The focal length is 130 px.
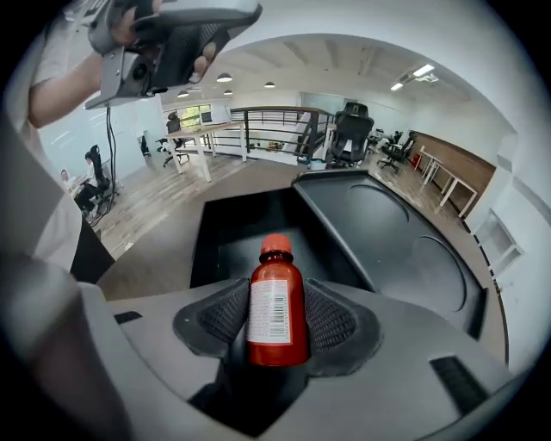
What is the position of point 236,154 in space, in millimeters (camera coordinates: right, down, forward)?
(-1035, -1609, 3058)

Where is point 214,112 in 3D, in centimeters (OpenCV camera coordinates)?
(-111.7, -189.4, 184.2)

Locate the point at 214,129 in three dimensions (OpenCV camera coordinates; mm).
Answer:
(-951, -1350, 1669)

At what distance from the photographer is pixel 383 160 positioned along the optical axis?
11.074 feet

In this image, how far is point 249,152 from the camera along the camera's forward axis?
114.74 inches

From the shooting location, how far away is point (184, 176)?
233.5cm

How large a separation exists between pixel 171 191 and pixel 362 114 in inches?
128.00

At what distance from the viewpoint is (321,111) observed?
6.224ft

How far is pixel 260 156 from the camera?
267.6cm

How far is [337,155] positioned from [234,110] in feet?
7.63

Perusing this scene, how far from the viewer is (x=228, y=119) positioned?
83.27 inches

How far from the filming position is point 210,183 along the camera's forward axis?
2.11 meters

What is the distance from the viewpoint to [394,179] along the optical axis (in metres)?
2.53

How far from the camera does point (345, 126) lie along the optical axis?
5.226ft
